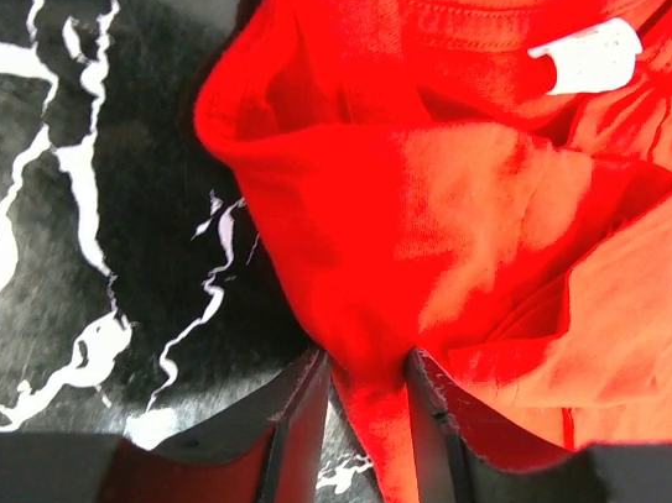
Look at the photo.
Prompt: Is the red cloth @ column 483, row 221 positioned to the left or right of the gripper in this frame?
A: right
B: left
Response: A: right

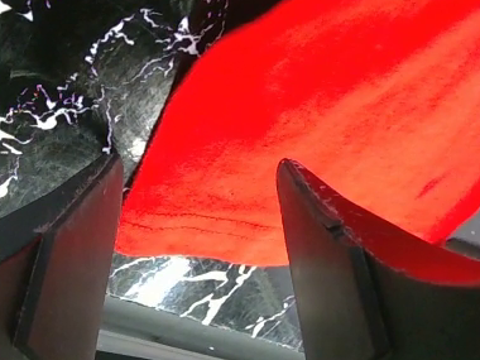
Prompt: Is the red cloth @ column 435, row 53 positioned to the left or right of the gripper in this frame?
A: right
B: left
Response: A: right

